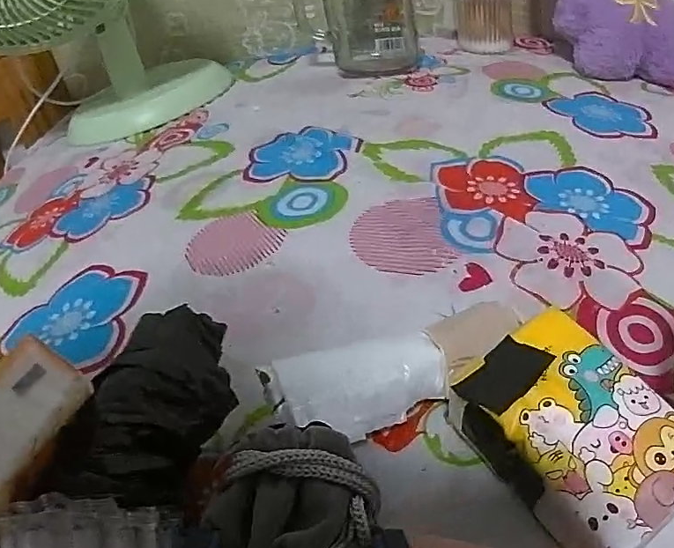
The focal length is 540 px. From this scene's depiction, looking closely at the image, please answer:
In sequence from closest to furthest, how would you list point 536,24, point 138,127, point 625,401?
point 625,401 < point 138,127 < point 536,24

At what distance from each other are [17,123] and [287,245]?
52.8 cm

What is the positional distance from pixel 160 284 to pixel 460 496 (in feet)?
0.57

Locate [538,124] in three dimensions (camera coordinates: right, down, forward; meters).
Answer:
(0.135, -0.107, 0.343)

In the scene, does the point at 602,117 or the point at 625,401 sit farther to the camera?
the point at 602,117

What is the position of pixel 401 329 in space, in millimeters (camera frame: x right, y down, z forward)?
(25, 21, 207)

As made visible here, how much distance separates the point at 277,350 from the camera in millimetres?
207

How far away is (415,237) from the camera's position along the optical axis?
0.25 m

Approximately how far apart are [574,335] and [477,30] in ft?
1.37

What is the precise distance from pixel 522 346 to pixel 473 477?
4.2 cm

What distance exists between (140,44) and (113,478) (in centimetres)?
58.4

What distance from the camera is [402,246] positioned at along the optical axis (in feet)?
0.81

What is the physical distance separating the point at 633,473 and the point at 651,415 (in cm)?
2.0

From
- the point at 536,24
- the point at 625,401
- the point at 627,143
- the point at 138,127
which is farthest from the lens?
the point at 536,24

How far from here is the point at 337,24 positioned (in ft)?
1.40

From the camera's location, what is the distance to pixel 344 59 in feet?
1.47

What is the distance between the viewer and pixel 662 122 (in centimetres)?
34.5

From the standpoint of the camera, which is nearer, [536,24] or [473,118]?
[473,118]

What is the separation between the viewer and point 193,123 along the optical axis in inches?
17.09

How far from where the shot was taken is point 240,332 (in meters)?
0.22

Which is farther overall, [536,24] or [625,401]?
[536,24]

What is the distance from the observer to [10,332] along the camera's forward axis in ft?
0.83

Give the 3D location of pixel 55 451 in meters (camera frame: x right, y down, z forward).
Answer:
(-0.070, 0.041, 0.116)
